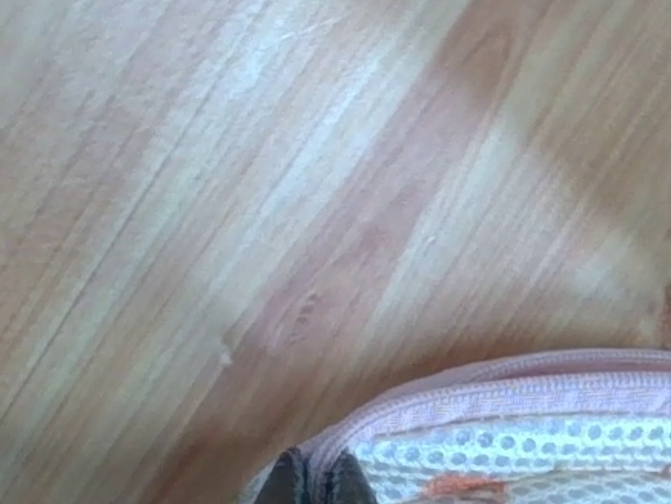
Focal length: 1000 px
In terms of distance to the camera, which is greater: point (654,263) or point (155,125)?
Answer:
point (654,263)
What distance separates point (109,312) from the camera, in millimeters?
Answer:
around 136 millimetres
Point (109,312) from point (654,263), distance, in millimeters?
Answer:
around 97 millimetres
What's the as-the-crow-flies distance from point (467,255) to point (573,185), in millimeters?
Answer:
around 22 millimetres
Tell me the distance from the viewpoint to point (573,185). Measure in millimeters.
Answer:
around 166 millimetres
Straight-line distance, point (604,238) to point (472,209), in millimeters?
Answer:
around 28 millimetres
